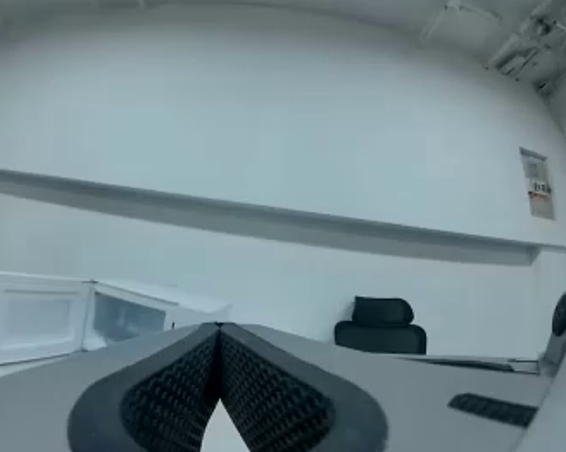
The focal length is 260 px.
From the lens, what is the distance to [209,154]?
1.386m

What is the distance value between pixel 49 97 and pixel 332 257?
2292 millimetres

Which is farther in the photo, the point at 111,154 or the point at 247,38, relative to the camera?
the point at 247,38

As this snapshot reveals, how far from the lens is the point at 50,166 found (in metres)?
1.216

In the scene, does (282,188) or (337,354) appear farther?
(282,188)

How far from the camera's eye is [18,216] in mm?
1248

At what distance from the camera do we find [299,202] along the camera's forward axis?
4.650 ft

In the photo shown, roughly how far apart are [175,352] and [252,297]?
55.43 inches

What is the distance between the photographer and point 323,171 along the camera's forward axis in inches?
57.81

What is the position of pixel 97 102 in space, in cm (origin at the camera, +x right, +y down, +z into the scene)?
(-122.0, -82.9, 133.2)

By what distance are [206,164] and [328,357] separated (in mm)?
1411

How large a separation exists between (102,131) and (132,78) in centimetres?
45.1

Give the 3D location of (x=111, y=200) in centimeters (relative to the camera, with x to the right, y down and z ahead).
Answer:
(-106.4, -14.1, 138.8)

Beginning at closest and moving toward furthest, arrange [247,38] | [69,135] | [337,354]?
[337,354], [69,135], [247,38]

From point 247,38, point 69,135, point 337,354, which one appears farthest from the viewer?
point 247,38

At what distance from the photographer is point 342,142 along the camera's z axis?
1.520 metres

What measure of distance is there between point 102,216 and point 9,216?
83.8 cm

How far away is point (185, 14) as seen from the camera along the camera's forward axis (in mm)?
1561

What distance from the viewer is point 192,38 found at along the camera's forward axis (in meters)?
1.521

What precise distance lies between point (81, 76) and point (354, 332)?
244.8cm

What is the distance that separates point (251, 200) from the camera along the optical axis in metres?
1.377

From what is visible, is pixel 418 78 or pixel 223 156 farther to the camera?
pixel 418 78

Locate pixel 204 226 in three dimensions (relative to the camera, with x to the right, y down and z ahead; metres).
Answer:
(-0.451, 0.010, 1.460)
